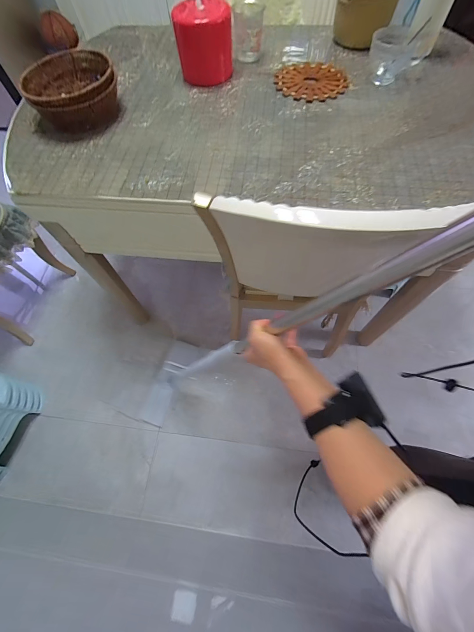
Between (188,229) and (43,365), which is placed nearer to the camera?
(188,229)

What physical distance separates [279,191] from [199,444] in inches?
37.42

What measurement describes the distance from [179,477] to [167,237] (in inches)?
34.64

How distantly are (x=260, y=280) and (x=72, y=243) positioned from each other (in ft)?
1.80

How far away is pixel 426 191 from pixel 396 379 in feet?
2.86

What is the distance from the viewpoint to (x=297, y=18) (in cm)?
96.9

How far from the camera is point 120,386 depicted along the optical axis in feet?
3.88

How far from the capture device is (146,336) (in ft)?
4.36

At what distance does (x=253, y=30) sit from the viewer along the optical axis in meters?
0.76

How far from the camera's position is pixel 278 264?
660 millimetres

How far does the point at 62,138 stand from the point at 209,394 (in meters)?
0.97

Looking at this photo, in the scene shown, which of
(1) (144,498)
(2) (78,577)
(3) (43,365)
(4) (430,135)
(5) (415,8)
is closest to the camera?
(2) (78,577)

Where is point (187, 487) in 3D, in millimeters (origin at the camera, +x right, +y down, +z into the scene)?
(-183, 637, 1017)

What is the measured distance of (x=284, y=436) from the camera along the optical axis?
1.08m

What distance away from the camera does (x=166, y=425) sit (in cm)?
112.0

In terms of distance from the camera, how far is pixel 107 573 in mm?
578

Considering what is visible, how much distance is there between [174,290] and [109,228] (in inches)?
27.44

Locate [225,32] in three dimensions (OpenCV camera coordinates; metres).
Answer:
(-0.030, -0.714, 0.688)

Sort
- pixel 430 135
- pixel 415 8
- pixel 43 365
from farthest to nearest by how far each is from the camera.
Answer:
pixel 43 365 > pixel 415 8 > pixel 430 135

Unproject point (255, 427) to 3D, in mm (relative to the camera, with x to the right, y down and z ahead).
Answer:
(75, 450, 1108)

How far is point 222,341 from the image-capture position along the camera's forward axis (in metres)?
1.29

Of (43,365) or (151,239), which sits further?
(43,365)

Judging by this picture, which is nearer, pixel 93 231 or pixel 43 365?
pixel 93 231
